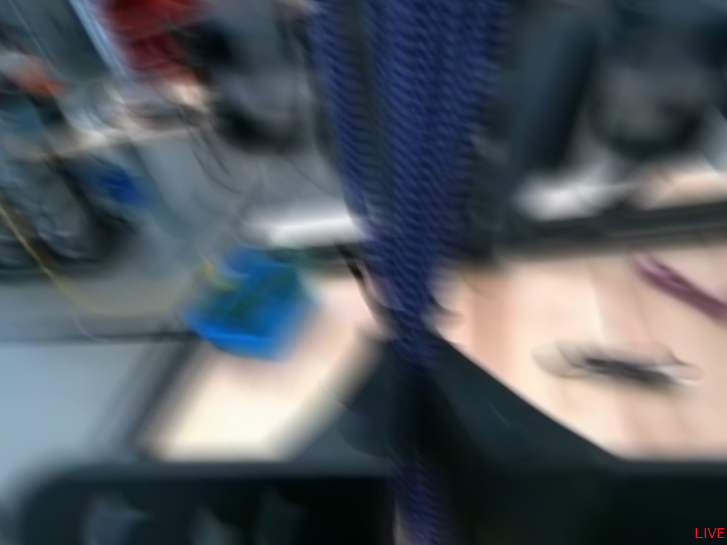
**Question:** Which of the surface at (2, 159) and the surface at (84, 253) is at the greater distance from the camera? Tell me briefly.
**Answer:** The surface at (84, 253) is deeper.

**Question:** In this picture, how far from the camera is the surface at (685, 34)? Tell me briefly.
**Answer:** About 0.154 m.

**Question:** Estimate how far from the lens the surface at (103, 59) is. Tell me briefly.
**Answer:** About 5.207 m.

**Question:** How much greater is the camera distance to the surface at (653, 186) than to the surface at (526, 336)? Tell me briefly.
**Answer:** Approximately 0.153 m.

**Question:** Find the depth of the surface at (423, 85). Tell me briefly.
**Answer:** Its depth is about 0.088 m.

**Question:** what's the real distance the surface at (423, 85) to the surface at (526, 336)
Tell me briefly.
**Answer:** I get 0.515 m.

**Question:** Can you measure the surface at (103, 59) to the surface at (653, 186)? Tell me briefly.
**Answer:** About 5.902 m.

